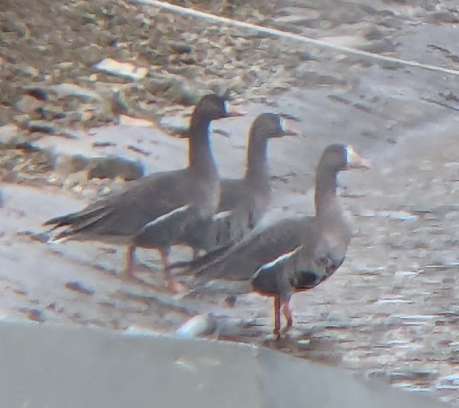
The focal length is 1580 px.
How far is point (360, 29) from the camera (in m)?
4.631
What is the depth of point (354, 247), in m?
4.465
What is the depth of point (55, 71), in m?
4.479
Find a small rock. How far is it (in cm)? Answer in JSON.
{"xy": [114, 168], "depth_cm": 443.0}
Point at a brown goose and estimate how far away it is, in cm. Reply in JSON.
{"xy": [157, 198], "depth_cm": 441.3}
